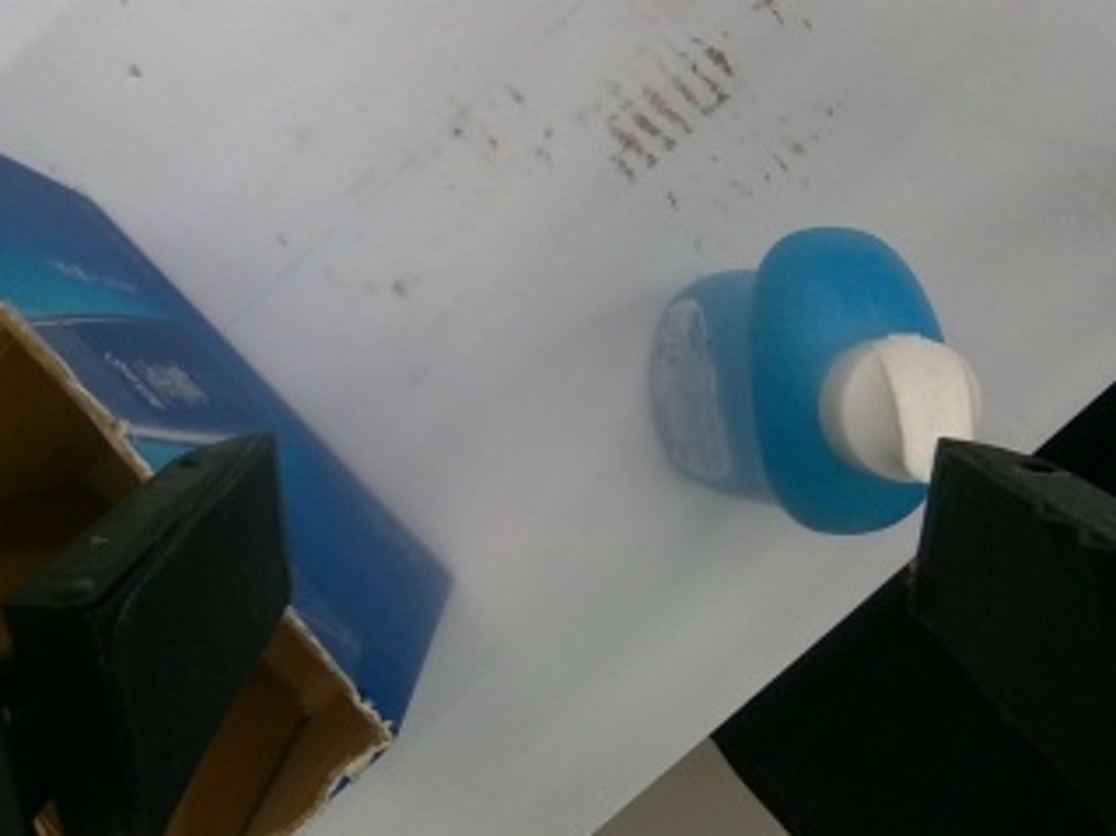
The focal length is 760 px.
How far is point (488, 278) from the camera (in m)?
0.35
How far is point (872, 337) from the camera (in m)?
0.18
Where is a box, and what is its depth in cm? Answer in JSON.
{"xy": [12, 372], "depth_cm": 22.1}
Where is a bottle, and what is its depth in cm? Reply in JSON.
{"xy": [809, 383], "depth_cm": 18.5}
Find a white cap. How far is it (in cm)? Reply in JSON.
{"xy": [897, 404], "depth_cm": 16.3}
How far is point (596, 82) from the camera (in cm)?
34.9
